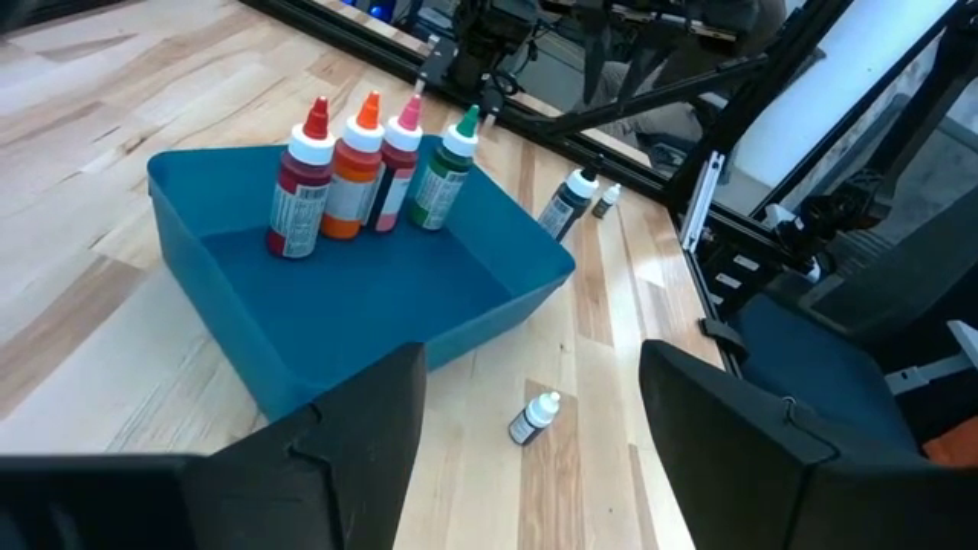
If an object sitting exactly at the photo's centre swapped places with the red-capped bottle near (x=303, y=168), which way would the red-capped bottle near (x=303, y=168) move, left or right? right
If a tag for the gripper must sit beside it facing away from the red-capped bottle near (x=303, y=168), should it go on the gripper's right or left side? right
